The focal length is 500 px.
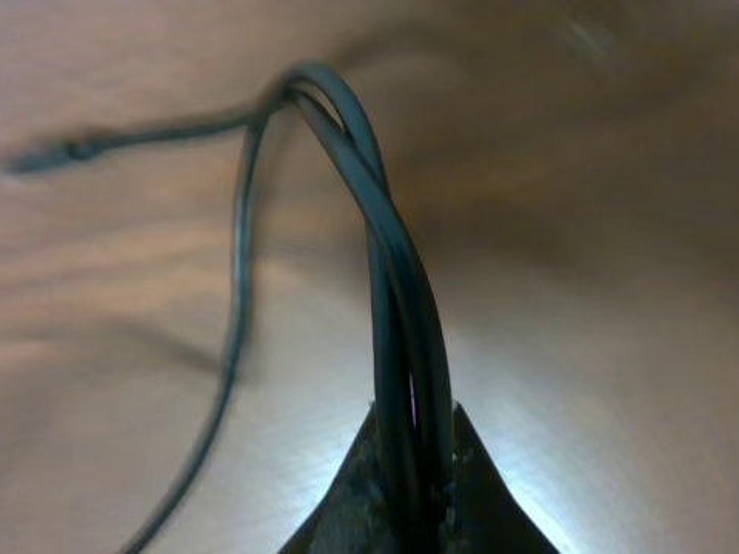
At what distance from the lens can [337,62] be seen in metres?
0.186

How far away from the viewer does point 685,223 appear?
163mm

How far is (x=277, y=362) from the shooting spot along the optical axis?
18.4cm

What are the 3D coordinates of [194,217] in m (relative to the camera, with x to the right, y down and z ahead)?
(-0.065, -0.022, 0.192)

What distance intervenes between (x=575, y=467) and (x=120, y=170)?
0.653 ft

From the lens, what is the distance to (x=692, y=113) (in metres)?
0.164

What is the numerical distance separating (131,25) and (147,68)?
19 mm

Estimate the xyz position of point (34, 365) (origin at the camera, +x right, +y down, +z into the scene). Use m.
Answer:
(-0.127, 0.034, 0.200)

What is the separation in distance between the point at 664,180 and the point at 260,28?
0.158 m

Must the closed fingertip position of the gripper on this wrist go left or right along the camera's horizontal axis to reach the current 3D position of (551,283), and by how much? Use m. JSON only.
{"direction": "right", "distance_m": 0.056}

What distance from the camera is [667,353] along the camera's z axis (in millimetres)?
162

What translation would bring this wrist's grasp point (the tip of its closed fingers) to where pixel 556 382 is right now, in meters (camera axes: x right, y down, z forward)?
(0.057, 0.002, 0.073)

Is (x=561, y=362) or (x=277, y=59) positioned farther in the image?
(x=277, y=59)

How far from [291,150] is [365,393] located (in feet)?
0.305

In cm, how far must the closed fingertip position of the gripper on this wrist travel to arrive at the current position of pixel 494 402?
8.5

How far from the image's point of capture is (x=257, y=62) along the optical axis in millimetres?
191

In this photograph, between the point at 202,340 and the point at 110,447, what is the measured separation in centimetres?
5.3

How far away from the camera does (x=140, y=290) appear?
0.638 feet

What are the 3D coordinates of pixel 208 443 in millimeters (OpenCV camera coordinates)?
(-58, 61, 187)

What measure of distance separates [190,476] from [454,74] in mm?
176

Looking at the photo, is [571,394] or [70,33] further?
[70,33]

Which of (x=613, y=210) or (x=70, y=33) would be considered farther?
(x=70, y=33)

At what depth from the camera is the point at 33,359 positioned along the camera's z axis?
0.657 feet

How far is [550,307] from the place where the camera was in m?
0.170

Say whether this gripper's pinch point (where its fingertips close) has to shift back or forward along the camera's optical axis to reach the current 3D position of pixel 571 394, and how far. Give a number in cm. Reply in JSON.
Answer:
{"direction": "forward", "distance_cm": 7.2}
